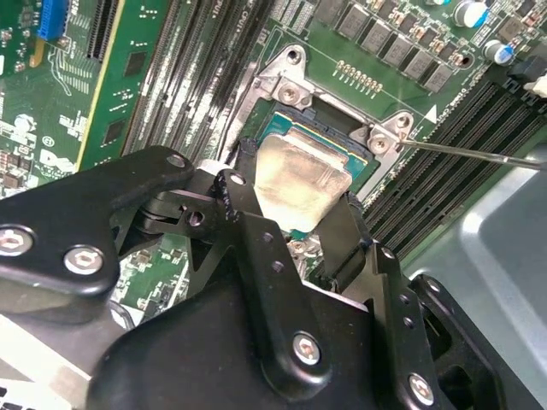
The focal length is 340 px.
- From the camera's point of view, is the cpu near (x=299, y=175) more than 4 in away? Return a boolean.
- True
- Is the spot at pixel (x=249, y=125) set back farther from the camera than the spot at pixel (x=92, y=207)? Return a boolean.
- True
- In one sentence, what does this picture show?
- A black robotic gripper is positioned over a green computer motherboard, with its fingers around a processor in its socket and memory slots on either side.
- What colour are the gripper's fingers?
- The gripper's fingers are black.
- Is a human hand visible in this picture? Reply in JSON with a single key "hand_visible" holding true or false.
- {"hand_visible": false}
- I'm wondering how far the cpu near (x=299, y=175) is from the spot at pixel (x=508, y=112). (in inches)
- 3.7 in
